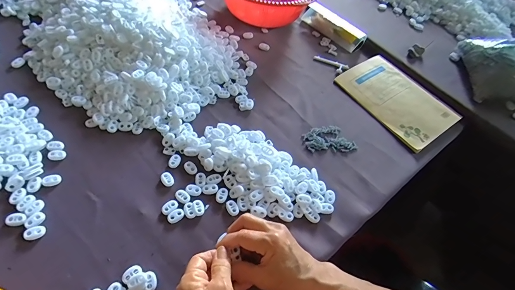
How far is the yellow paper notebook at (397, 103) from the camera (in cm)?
57.4
